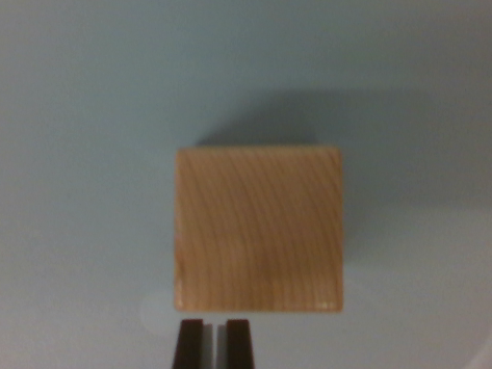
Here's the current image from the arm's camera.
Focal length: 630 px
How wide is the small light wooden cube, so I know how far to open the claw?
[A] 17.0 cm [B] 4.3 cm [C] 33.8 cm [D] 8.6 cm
[B]

